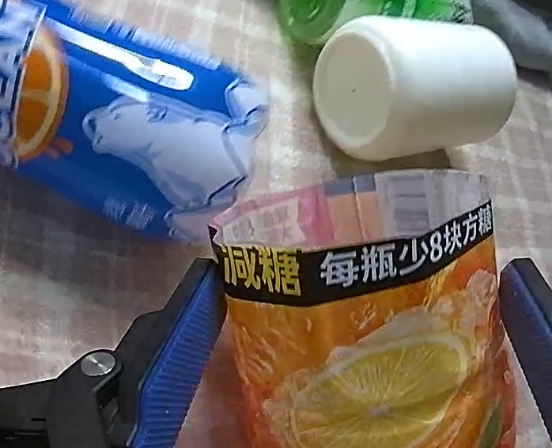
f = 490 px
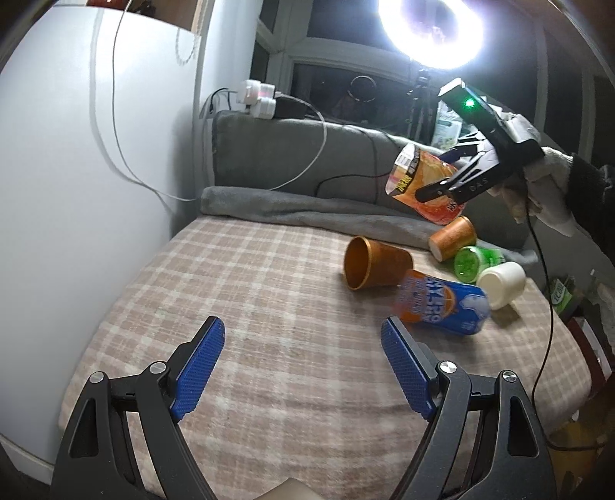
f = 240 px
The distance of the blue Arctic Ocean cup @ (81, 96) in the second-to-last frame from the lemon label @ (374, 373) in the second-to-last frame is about 10.7 centimeters.
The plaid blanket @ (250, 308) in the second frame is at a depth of 26.5 centimeters.
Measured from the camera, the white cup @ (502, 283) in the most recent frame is 26.9 centimeters away.
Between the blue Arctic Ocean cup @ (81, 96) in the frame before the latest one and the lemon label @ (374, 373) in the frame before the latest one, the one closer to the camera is the lemon label.
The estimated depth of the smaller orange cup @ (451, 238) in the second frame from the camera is 37.3 centimeters.
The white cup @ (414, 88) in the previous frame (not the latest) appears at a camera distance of 20.2 centimeters.
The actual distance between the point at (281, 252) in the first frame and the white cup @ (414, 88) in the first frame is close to 13.5 centimeters.
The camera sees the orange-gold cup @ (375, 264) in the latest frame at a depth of 28.1 centimeters.
